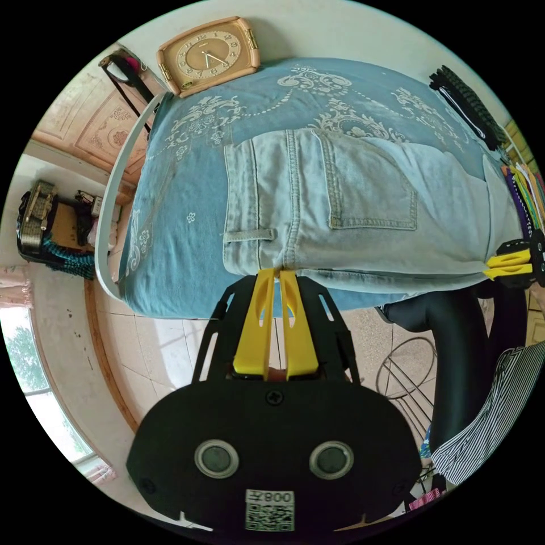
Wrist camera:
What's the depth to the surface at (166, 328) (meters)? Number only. 1.05
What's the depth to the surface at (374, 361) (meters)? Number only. 0.79
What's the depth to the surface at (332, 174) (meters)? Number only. 0.21
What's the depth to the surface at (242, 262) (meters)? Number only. 0.23
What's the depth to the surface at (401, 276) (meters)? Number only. 0.22
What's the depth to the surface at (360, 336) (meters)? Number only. 0.81
